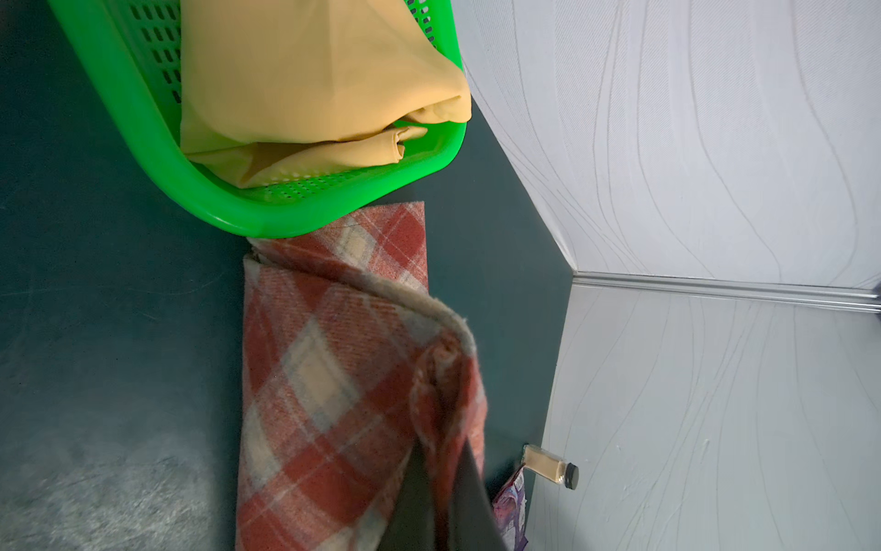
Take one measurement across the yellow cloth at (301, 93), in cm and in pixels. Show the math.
True size ≈ 20.3 cm
Edges: (182, 93), (469, 93)
Apparent size = 469 - 182 = 287 px
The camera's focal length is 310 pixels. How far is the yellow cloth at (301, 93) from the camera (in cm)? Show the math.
Distance = focal length · true size / apparent size = 310 · 20.3 / 287 = 21.9 cm
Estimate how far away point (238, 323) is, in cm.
24.9
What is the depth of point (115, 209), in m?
0.20
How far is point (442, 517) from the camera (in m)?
0.07
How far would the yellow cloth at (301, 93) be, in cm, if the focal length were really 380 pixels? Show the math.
Distance = focal length · true size / apparent size = 380 · 20.3 / 287 = 26.9 cm
